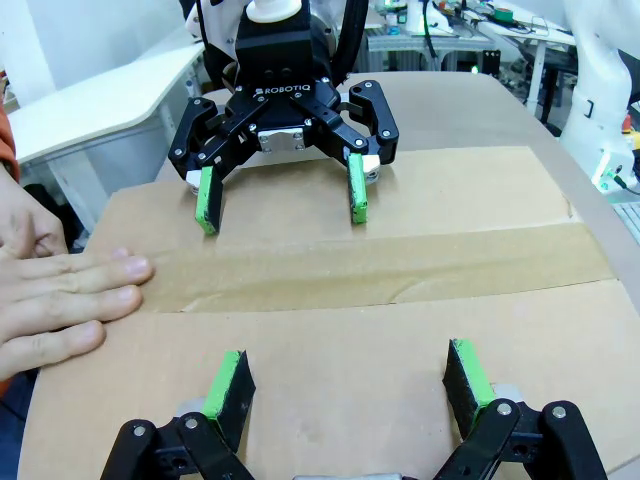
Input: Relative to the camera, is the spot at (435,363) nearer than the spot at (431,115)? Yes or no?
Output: yes
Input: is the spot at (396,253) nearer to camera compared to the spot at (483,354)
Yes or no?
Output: no
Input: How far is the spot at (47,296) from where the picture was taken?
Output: around 15.6 cm
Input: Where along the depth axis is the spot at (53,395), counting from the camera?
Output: around 13.6 cm
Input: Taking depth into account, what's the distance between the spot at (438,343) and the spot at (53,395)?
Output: around 18.7 cm
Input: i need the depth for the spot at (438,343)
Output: around 14.4 cm
